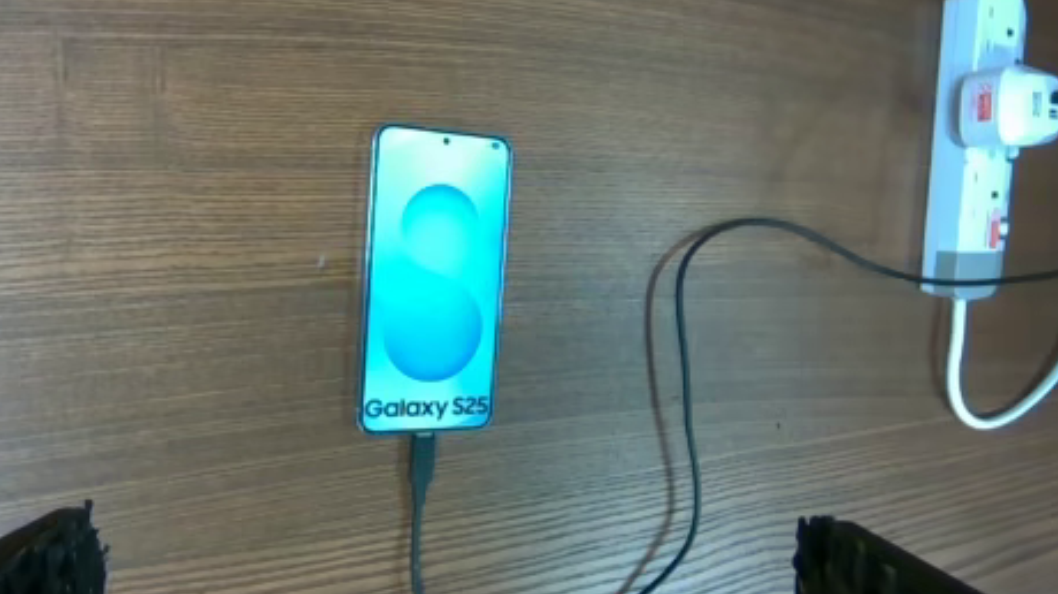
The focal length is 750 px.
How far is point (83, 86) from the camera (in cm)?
29.8
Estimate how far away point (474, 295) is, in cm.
36.9
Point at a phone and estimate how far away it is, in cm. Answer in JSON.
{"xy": [440, 171], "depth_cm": 35.5}
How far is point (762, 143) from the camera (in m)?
0.448
